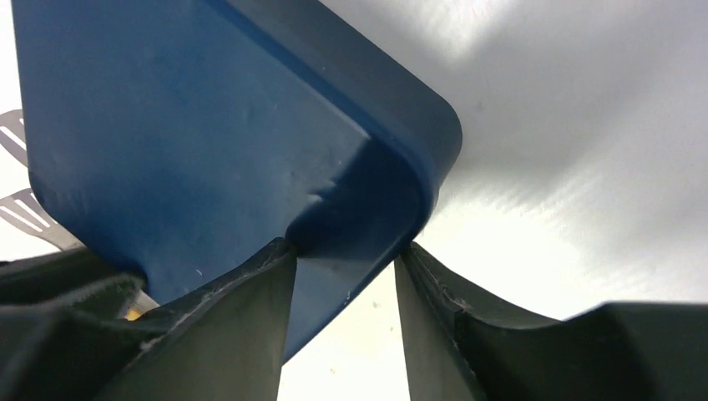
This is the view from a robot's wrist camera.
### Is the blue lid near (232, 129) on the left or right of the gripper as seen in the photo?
Left.

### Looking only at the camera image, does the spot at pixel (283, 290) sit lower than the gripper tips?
Yes.

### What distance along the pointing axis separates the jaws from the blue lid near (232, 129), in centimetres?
Roughly 2.4 cm.

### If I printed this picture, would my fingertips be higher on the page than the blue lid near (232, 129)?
No.

